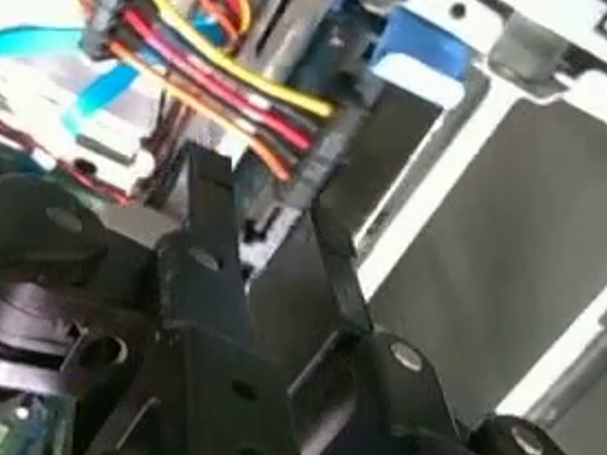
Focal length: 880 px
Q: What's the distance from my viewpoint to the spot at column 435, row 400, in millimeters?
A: 119
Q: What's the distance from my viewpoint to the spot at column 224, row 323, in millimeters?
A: 104
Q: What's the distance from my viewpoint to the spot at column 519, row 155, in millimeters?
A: 282
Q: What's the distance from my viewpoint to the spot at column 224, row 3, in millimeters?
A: 215
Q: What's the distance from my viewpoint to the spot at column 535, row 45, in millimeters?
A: 171
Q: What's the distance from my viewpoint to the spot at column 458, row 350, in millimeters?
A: 270
